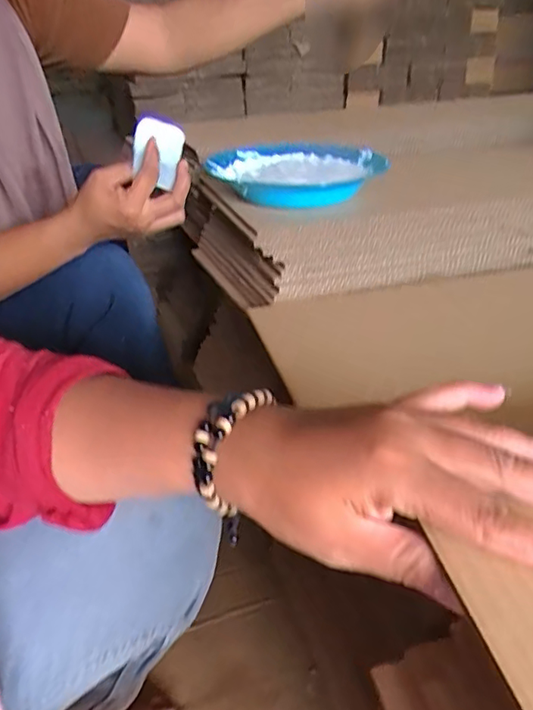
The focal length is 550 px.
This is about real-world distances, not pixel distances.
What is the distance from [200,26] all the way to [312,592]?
2.485 ft

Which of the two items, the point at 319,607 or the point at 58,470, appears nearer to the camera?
the point at 58,470

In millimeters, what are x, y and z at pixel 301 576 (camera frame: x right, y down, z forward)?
(47, 294, 728)

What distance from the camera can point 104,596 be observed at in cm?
34.3

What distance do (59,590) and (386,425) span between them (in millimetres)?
237

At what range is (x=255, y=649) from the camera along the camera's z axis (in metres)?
0.678

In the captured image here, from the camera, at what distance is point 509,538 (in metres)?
0.208

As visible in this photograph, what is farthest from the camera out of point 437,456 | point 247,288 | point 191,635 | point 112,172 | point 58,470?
point 191,635

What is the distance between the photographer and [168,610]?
352 millimetres

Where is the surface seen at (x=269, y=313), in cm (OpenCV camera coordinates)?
(0.4, -5.3, 70.7)

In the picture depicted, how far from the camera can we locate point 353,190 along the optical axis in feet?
2.033

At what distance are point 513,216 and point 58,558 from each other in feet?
1.958

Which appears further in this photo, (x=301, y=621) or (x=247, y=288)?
(x=301, y=621)

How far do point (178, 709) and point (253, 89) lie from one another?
2410mm

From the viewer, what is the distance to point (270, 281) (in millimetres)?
565

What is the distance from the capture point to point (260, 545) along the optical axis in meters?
0.760

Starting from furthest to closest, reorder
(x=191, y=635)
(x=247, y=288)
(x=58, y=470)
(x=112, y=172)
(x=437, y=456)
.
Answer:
(x=191, y=635) > (x=247, y=288) > (x=112, y=172) > (x=58, y=470) > (x=437, y=456)

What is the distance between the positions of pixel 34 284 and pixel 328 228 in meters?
0.320

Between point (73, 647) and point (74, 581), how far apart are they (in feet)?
0.126

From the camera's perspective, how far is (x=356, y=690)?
0.618m

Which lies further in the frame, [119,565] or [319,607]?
[319,607]

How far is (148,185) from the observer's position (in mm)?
526

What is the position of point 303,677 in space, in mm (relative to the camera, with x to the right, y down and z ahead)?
(44, 382, 650)
